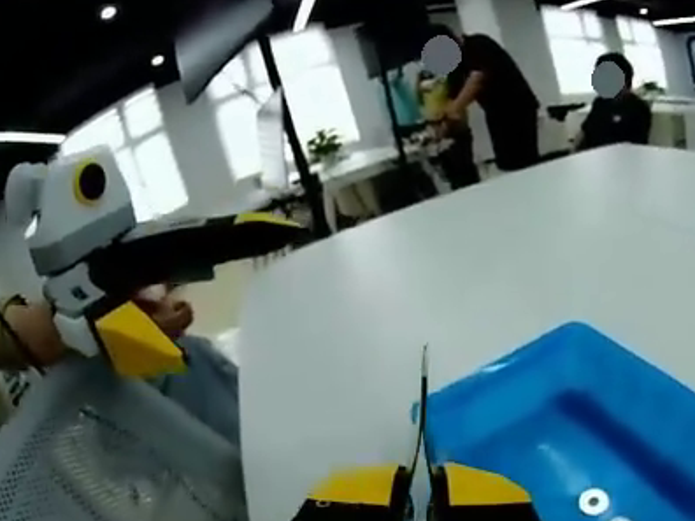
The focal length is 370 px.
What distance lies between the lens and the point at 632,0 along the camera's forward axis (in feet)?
10.299

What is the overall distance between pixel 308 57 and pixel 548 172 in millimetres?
3817

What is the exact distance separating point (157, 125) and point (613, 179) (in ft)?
13.998

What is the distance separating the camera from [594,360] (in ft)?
0.592

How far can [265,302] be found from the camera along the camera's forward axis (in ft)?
1.856

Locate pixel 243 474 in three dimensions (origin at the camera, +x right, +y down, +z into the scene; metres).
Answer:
(-0.093, 0.169, 0.258)

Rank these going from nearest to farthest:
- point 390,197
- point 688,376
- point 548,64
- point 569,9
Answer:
point 688,376, point 390,197, point 548,64, point 569,9

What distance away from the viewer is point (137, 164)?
11.971ft

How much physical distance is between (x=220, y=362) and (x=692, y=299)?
945 millimetres

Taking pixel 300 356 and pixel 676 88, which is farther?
pixel 676 88

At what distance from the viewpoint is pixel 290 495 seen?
0.215m

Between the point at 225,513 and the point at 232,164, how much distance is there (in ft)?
13.304

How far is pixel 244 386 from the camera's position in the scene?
14.32 inches

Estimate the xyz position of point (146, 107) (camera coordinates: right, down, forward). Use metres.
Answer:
(-2.347, -1.717, 3.514)

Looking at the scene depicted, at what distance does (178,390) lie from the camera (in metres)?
0.802

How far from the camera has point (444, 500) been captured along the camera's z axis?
0.075 m

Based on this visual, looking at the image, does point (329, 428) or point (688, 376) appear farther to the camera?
point (329, 428)

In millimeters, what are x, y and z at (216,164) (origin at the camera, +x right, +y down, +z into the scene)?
(-1477, -1064, 3853)

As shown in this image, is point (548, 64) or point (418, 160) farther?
point (548, 64)

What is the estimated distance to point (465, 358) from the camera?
290 millimetres

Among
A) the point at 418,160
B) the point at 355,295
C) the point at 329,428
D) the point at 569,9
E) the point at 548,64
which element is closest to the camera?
the point at 329,428

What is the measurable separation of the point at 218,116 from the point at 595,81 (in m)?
3.594

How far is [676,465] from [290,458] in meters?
0.258
